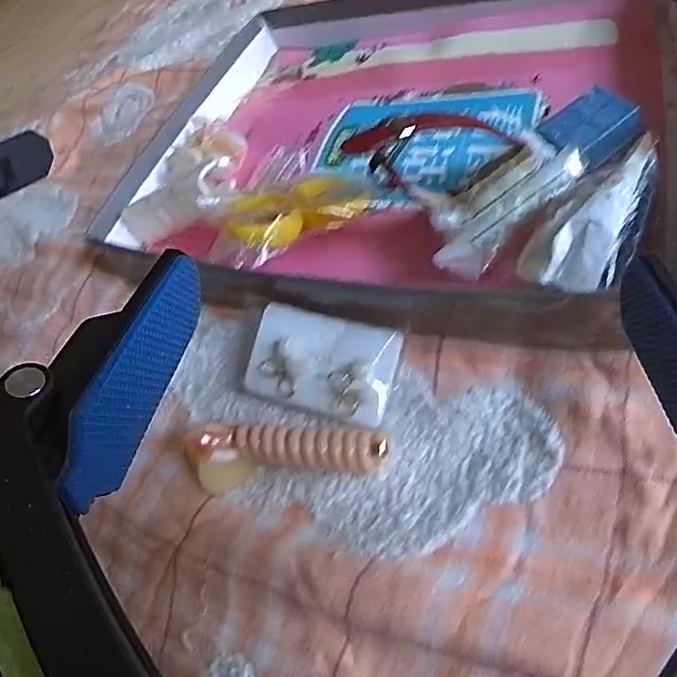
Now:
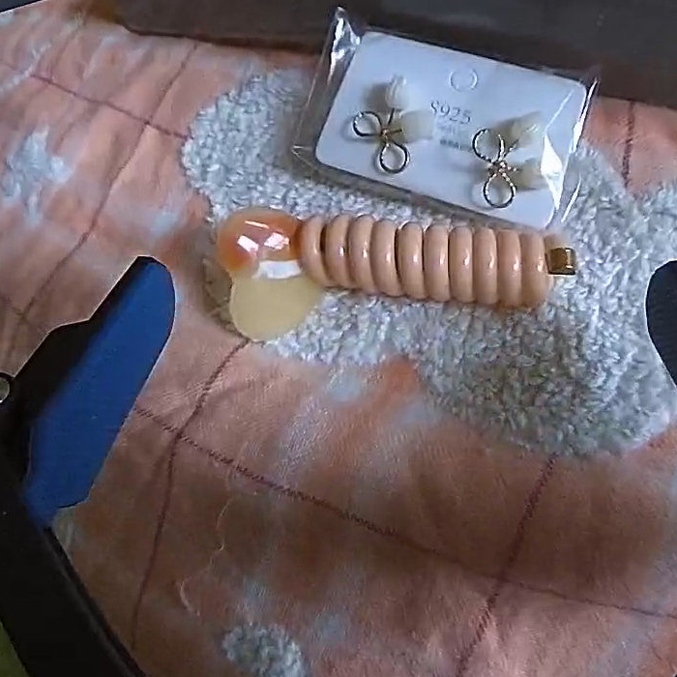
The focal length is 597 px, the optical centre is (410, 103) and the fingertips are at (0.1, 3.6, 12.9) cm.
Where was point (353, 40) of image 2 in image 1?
[260, 309]
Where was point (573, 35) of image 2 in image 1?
[387, 307]
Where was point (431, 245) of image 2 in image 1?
[305, 440]
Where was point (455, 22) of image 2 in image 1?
[319, 300]
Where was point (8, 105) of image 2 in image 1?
[44, 334]
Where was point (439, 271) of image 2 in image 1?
[312, 454]
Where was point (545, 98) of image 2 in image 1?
[374, 346]
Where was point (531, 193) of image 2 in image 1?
[366, 406]
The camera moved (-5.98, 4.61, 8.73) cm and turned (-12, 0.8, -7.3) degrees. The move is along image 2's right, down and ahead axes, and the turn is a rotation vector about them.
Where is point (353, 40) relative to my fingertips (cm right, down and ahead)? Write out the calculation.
Match in image 1: (260, 309)
Lens distortion: too large to triangulate
Depth ≈ 16.3 cm
Right of the camera = (x - centre x) · depth / focal length = (353 - 410) · 16.3 / 597 = -1.6 cm
Down from the camera = (y - centre y) · depth / focal length = (40 - 103) · 16.3 / 597 = -1.7 cm
Offset = (right, down, depth) - fingertips = (-1.6, -1.7, 16.3) - (0.1, 3.6, 12.9) = (-1.7, -5.3, 3.4) cm
Between the fingers? no
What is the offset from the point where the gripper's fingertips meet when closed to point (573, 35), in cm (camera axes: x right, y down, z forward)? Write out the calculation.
Match in image 1: (387, 307)
Lens distortion: small
Without the rotation = (387, 307) rotated by (12, -0.8, 7.3) degrees = (363, 171)
Parallax in x = 363 - 573 = -210 px
Pixels from centre = 363 - 410 = -47 px
Depth = (focal length · move right - pixels from centre · move ahead) / parallax = (597 · (-5.98) - (-47) · 8.73) / (-210) = (-3570.06 - (-410.31)) / (-210) = -3159.75 / (-210) = 15.0 cm
Right of the camera = (x - centre x) · depth / focal length = (573 - 410) · 15.0 / 597 = 4.1 cm
Down from the camera = (y - centre y) · depth / focal length = (35 - 103) · 15.0 / 597 = -1.7 cm
Offset = (right, down, depth) - fingertips = (4.1, -1.7, 15.0) - (0.1, 3.6, 12.9) = (4.0, -5.3, 2.1) cm
Between the fingers? no
